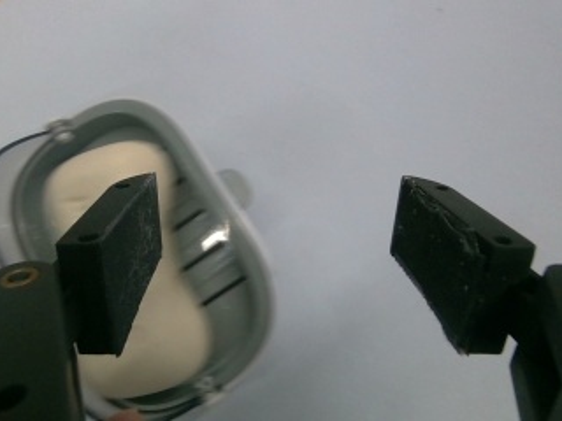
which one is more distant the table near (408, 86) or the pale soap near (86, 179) table
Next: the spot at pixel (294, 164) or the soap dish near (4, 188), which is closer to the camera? soap dish near (4, 188)
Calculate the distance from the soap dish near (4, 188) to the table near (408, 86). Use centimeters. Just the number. 21.5
